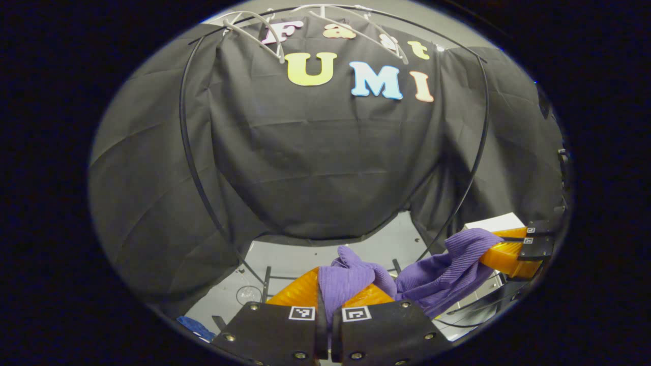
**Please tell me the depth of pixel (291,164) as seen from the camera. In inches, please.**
36.0in

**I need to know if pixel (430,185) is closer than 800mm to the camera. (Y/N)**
N

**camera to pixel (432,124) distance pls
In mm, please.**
978mm

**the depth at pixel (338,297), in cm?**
7.8cm

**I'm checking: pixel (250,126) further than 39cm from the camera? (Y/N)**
Y

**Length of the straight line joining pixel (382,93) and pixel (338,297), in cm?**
113.7cm

